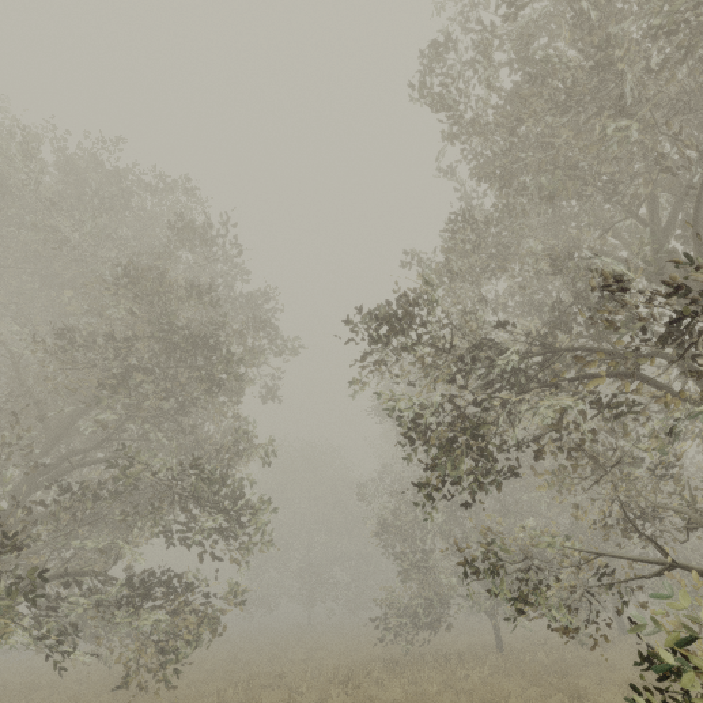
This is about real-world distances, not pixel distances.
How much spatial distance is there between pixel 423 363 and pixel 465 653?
56.1 ft

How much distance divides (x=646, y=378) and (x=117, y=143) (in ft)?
49.0

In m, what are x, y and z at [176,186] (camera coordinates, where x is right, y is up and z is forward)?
(-5.05, 4.73, 13.12)

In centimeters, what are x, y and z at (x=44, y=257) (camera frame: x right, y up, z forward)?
(-877, 264, 1305)

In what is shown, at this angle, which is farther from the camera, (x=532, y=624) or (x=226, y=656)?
(x=532, y=624)

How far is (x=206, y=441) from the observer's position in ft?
44.5

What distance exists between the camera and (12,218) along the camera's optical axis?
12322 mm

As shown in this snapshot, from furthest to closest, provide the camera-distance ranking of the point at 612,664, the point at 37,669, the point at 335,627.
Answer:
the point at 335,627 → the point at 37,669 → the point at 612,664

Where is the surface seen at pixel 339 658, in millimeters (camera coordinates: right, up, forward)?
(-484, -13054, 17894)

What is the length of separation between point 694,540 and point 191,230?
84.6ft

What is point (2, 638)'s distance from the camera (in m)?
6.72

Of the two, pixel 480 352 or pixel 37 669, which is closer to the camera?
pixel 480 352

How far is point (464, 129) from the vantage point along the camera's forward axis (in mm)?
7902

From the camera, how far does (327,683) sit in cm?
1286

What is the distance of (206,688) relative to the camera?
1404cm

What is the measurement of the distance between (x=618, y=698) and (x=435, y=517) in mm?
9254

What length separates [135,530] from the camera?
979 cm

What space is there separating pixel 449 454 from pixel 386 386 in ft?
50.6

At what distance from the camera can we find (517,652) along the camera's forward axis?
1572cm

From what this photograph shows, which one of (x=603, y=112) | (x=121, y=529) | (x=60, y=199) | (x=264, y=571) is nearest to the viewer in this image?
(x=603, y=112)

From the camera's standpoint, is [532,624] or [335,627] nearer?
[532,624]

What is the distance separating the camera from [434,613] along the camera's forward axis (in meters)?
16.6
